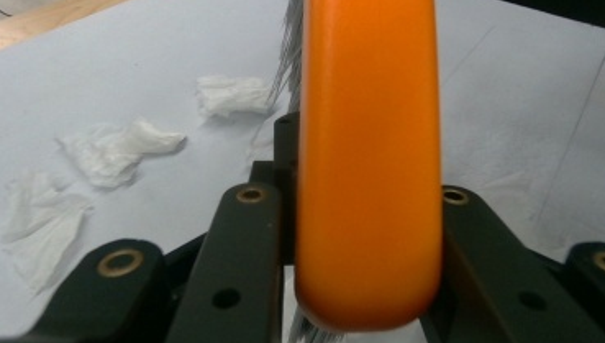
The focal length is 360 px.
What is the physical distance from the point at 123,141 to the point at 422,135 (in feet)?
0.670

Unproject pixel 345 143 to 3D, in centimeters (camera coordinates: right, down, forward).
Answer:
(0.8, -0.5, 6.8)

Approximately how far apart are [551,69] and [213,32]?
0.285 m

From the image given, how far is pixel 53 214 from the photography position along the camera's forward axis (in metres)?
0.188

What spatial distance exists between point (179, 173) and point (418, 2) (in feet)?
0.556

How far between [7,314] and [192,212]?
0.088 metres

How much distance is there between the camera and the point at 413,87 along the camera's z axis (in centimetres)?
6.9

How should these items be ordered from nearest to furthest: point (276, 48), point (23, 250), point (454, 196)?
1. point (454, 196)
2. point (23, 250)
3. point (276, 48)

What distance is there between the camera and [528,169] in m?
0.214

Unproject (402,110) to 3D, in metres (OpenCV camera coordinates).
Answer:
(0.019, -0.012, 0.069)

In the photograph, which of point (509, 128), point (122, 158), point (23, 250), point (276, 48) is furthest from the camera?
point (276, 48)

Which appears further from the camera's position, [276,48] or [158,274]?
[276,48]

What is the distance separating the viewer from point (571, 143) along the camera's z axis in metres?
0.229

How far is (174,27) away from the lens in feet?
1.044

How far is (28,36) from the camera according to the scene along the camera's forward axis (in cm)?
33.8

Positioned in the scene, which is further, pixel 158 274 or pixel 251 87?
pixel 251 87

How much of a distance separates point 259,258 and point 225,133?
17.7 cm

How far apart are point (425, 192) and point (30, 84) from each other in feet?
0.987

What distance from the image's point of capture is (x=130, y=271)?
0.060m

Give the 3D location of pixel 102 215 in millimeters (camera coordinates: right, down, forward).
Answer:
(-106, 23, 188)

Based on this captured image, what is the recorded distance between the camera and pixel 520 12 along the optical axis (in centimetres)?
35.6

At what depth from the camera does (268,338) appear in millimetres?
47
